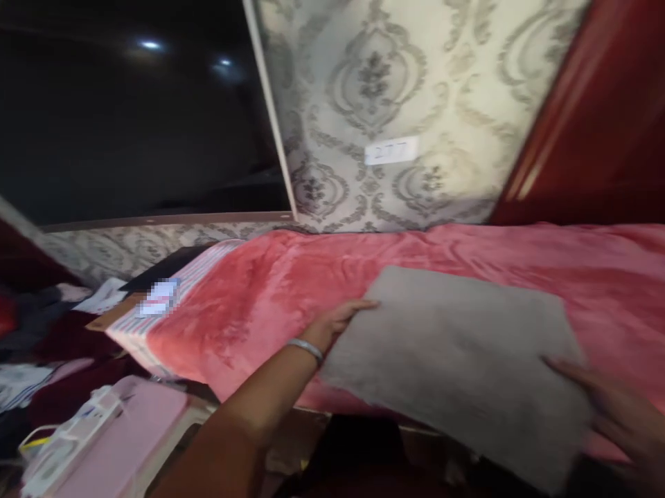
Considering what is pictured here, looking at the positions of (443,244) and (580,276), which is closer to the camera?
(580,276)

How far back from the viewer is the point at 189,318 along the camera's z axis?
477 mm

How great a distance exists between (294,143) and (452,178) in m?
0.475

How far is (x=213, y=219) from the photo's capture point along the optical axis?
2.486ft

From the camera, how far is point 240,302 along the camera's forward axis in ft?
1.661

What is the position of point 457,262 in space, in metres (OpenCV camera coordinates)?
(0.307, 0.046, 0.625)

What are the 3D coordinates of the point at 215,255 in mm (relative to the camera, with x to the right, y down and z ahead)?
(-445, 34, 783)

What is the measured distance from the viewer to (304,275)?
0.595 m

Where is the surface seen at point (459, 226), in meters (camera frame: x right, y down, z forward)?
(0.401, -0.095, 0.802)

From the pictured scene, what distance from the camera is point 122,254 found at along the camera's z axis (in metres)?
1.053

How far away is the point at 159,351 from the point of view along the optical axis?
43.7cm

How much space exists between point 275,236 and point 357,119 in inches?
19.39

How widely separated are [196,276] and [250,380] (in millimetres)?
493

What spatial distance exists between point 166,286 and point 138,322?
0.518ft

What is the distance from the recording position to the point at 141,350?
1.703 ft

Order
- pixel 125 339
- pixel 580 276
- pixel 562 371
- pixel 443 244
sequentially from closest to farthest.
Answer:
pixel 562 371
pixel 125 339
pixel 580 276
pixel 443 244

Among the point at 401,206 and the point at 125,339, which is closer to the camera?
the point at 125,339

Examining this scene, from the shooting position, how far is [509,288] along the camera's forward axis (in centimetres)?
48.5

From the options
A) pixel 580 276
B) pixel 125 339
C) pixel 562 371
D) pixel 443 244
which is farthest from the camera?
pixel 443 244

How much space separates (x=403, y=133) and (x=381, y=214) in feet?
0.966

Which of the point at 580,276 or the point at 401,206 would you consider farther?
the point at 401,206

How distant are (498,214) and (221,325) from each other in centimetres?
87.9

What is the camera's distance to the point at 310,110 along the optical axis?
58.1cm
